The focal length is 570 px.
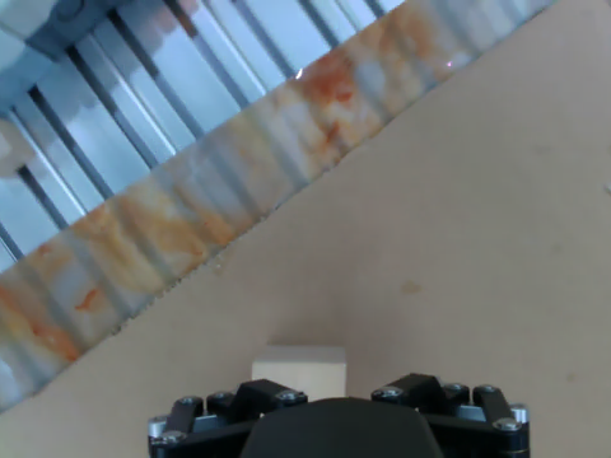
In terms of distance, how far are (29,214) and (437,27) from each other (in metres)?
0.329

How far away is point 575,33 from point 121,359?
0.407m

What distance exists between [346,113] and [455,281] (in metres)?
0.147

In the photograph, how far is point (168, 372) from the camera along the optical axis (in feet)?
1.391

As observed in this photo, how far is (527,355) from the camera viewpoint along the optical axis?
40.9 centimetres

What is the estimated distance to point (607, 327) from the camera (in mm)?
406

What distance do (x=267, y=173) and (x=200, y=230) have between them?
2.56 inches

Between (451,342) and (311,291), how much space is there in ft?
0.357

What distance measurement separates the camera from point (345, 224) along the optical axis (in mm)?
418

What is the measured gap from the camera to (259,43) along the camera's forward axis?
0.431m

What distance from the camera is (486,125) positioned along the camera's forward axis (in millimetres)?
414

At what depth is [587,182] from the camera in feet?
1.338

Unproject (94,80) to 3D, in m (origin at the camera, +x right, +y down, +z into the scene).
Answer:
(-0.154, -0.109, 0.438)

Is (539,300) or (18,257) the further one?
(18,257)

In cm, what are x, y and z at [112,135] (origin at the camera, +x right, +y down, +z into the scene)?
(-14.1, -6.9, 43.6)

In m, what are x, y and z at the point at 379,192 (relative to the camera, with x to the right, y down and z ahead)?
(0.054, -0.027, 0.417)

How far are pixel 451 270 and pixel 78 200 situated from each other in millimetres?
279

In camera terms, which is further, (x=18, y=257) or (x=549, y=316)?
(x=18, y=257)

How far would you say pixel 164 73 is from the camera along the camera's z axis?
1.425ft

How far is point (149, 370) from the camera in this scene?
42.5 centimetres
